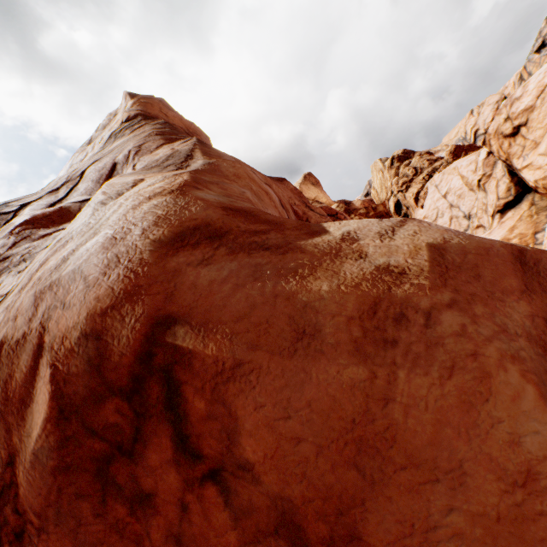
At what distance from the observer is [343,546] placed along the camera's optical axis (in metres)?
2.43

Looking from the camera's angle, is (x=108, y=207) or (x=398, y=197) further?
(x=398, y=197)

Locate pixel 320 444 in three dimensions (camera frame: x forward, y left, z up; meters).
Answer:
(2.45, -0.43, -1.53)

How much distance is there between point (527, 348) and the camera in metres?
2.50

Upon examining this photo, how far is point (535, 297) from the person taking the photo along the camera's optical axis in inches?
114

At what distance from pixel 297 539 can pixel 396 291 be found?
2.50 meters

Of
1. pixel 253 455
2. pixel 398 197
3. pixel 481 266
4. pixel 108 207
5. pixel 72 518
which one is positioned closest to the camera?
pixel 253 455

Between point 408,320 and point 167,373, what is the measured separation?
2.46 meters

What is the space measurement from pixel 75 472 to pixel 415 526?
3616 mm

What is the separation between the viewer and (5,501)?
158 inches

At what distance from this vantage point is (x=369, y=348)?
2.51 metres

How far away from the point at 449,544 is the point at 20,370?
17.7 ft

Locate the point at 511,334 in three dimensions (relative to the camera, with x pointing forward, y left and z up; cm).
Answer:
(256, -223, -57)

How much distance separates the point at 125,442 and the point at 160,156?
7.36 metres

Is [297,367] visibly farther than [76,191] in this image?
No

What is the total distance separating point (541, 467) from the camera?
6.98 feet

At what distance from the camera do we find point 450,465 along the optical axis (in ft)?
7.25

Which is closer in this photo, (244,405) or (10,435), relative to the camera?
(244,405)

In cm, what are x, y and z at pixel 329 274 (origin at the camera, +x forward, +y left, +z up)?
(300, -61, -1)

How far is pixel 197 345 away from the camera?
2.75 meters

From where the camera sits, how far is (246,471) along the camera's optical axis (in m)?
2.60

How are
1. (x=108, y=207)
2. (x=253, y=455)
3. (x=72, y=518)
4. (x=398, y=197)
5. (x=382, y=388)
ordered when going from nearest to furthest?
(x=382, y=388)
(x=253, y=455)
(x=72, y=518)
(x=108, y=207)
(x=398, y=197)

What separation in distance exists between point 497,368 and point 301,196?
10741mm
